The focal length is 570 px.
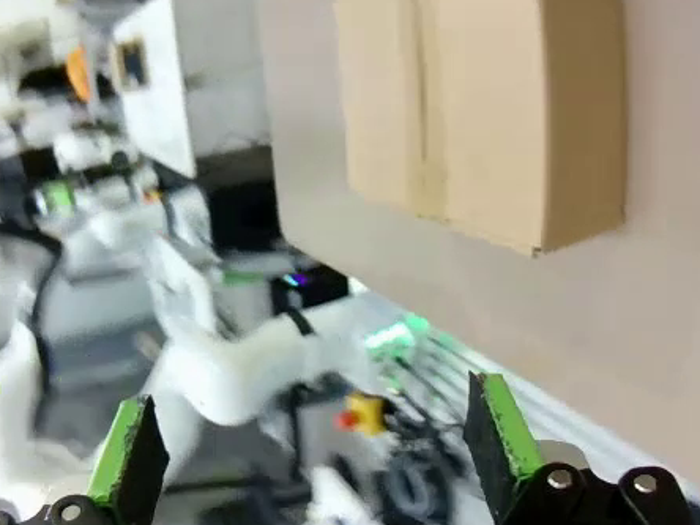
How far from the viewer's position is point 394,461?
3.352 ft

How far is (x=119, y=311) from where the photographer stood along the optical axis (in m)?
4.863

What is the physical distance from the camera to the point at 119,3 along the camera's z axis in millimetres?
4091

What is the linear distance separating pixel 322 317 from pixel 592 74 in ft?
2.105

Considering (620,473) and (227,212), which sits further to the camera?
(227,212)

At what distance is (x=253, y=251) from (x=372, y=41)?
5.253ft

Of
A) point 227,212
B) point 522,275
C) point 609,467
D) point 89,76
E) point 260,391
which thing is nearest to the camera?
point 522,275

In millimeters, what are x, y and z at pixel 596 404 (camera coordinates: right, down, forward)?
(225, 126, 475)

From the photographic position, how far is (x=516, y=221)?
38.4cm

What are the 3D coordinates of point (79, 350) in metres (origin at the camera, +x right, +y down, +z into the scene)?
(-2.460, 0.814, 4.802)

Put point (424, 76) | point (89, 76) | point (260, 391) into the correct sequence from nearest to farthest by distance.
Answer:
point (424, 76) → point (260, 391) → point (89, 76)

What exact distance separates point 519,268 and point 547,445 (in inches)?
17.35

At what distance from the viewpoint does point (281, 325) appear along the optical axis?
891 millimetres

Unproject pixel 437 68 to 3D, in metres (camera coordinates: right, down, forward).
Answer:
(0.069, -0.147, 0.419)

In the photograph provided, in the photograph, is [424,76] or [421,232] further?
[421,232]

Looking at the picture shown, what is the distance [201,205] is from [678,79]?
66.50 inches

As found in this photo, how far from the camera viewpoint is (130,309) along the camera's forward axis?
4.902m

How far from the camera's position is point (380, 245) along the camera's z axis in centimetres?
74.9

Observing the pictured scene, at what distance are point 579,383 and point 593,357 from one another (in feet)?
0.112

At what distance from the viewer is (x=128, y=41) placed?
197.2 cm

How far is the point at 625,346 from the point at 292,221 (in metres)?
0.641

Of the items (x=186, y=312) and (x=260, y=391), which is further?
(x=186, y=312)

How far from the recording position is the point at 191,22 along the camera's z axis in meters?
3.759
